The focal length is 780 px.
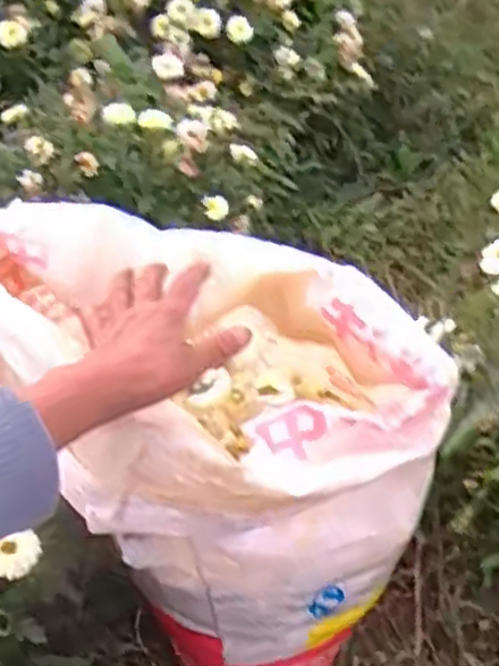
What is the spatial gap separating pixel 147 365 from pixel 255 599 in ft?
1.481

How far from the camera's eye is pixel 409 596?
41.06 inches

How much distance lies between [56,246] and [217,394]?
7.94 inches

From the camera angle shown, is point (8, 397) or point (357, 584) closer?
point (8, 397)

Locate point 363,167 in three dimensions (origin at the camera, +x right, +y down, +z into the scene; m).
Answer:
(0.268, -0.378, 1.957)

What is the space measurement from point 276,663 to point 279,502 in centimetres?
47.5

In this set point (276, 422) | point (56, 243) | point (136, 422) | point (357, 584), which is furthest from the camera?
point (357, 584)

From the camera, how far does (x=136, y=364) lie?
47.3cm

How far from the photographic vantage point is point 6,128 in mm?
1309

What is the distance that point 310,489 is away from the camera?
538 millimetres

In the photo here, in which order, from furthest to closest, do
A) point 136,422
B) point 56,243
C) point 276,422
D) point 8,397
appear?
point 56,243 → point 276,422 → point 136,422 → point 8,397

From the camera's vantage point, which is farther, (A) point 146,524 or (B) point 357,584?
(B) point 357,584

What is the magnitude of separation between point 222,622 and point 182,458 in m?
0.446

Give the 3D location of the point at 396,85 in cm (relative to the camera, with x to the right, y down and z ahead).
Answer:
(36.1, -59.4, 208.8)

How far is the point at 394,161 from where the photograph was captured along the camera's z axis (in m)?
2.088

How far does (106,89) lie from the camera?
49.68 inches

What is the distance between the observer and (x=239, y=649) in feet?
2.911

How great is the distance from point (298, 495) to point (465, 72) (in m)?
1.881

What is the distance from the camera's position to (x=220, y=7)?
1.654 meters

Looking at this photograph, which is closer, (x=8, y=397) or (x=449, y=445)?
(x=8, y=397)

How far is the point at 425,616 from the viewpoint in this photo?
1.016m

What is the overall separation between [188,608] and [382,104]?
147.2 cm

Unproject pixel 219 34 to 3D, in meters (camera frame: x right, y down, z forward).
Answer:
(-0.062, -0.573, 1.666)
